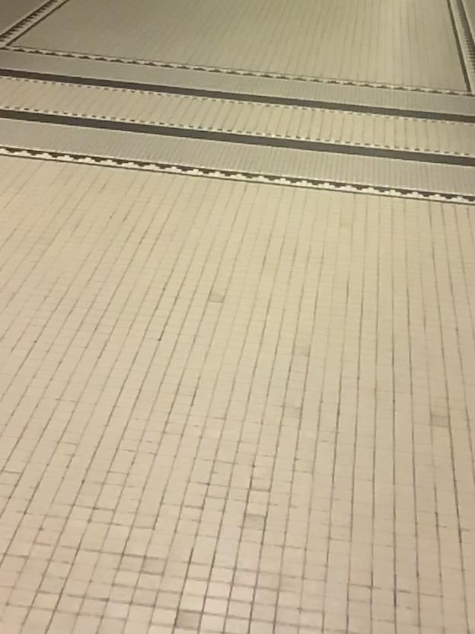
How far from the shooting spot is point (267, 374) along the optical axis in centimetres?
303

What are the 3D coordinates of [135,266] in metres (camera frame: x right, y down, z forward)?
(-0.30, -0.15, 3.54)

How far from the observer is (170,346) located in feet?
10.3

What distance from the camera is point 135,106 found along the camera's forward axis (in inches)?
193

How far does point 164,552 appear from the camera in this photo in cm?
237

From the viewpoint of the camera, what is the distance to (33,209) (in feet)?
12.7

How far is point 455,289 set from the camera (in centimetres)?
353

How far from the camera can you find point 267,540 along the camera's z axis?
95.7 inches

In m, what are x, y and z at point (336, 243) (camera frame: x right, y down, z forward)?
(0.31, -0.23, 3.79)

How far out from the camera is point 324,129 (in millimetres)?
4809

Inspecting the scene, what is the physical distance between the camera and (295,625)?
2209 mm
